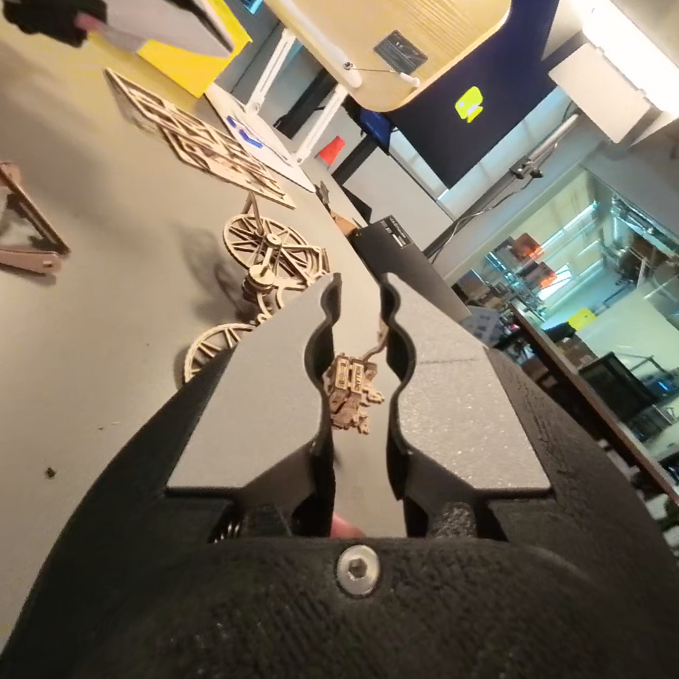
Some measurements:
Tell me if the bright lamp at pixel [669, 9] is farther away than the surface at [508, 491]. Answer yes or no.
Yes.
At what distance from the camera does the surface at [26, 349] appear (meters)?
Around 0.142 m.
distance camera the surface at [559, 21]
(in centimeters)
About 49.8 cm from the camera.
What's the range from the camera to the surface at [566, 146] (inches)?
Somewhere near 175.0 in.
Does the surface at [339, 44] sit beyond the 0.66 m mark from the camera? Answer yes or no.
No.
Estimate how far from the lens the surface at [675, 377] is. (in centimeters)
Roughly 475.1 cm from the viewpoint.
